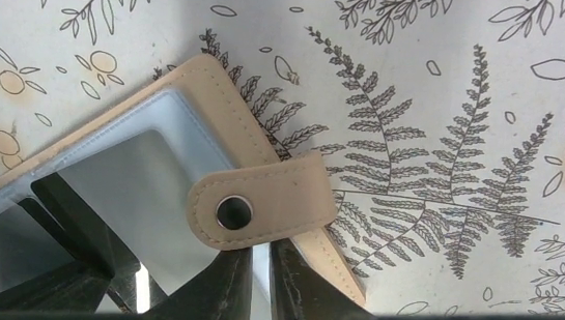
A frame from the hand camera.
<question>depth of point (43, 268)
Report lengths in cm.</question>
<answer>Around 16.6 cm.</answer>
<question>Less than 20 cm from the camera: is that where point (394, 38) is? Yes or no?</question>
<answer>yes</answer>
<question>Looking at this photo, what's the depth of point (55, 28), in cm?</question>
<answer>I'd estimate 12.9 cm.</answer>
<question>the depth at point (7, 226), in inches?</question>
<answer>It's roughly 6.3 in from the lens.</answer>
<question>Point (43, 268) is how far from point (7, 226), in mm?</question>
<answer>~21 mm</answer>
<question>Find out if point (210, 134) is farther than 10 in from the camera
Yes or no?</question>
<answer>no</answer>
